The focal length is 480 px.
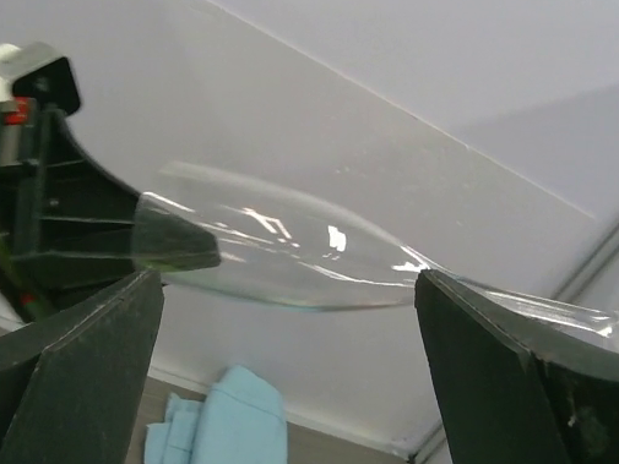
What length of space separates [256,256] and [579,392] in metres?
0.172

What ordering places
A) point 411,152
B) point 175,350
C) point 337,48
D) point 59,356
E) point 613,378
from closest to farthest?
point 613,378 < point 59,356 < point 337,48 < point 411,152 < point 175,350

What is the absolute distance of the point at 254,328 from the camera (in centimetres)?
84.3

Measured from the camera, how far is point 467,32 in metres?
0.648

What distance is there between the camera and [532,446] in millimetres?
80

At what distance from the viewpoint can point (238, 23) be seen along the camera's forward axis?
2.023ft

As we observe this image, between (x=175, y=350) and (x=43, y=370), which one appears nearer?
(x=43, y=370)

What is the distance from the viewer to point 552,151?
73.8 centimetres

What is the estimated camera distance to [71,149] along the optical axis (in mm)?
242

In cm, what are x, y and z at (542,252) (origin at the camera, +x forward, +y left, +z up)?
(82.2, -39.2, -3.5)

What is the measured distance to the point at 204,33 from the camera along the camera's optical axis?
617 millimetres

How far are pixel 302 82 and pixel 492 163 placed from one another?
31.6cm

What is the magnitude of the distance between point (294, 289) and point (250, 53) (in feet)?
1.612

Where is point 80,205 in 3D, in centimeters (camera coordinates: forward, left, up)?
(22.6, 11.0, 1.3)

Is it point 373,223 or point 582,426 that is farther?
point 373,223

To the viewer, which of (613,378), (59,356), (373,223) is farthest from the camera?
(373,223)

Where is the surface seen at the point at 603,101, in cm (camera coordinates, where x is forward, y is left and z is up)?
(70.9, -43.1, 19.2)

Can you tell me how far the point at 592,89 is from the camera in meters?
0.699

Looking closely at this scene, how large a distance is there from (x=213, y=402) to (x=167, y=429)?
0.079 meters

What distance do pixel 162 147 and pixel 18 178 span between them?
480 mm

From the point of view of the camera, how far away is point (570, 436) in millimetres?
69

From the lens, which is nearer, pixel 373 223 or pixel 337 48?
pixel 337 48

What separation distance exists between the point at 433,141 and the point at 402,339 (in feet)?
1.214
